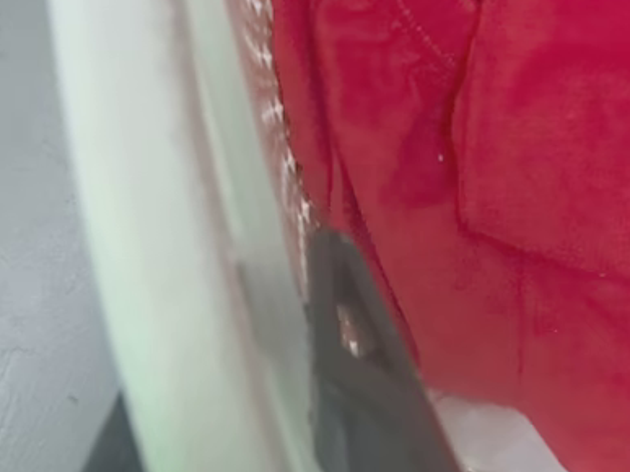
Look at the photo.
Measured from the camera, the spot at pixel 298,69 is 9.1 inches away.
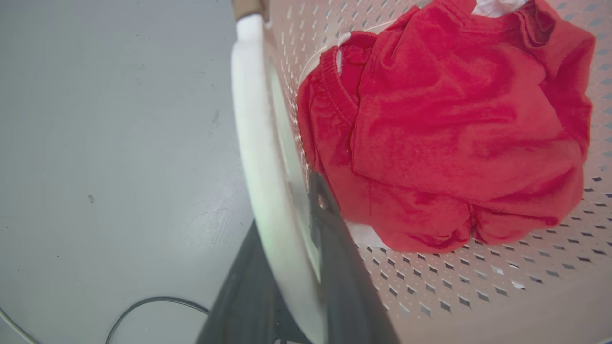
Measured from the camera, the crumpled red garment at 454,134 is 7.8 inches away.
